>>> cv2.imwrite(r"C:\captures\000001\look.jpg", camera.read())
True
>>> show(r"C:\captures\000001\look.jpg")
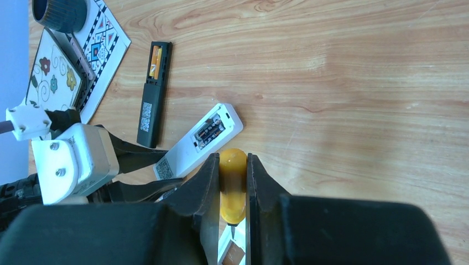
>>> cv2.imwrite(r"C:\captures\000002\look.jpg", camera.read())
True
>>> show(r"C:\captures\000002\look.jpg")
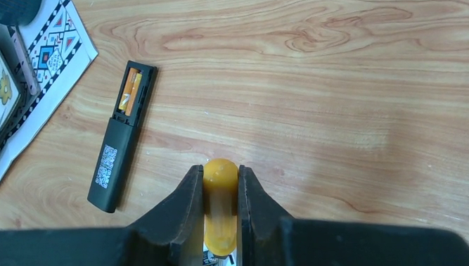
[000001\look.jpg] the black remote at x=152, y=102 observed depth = 33 cm
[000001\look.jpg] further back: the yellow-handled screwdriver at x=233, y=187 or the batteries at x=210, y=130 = the batteries
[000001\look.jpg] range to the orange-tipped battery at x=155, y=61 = 33 cm
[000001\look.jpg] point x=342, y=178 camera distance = 21 cm
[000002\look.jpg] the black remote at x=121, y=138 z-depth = 29 cm
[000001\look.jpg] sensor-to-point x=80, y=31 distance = 47 cm
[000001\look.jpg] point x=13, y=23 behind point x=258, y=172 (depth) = 51 cm
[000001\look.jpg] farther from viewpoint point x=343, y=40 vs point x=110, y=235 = point x=343, y=40
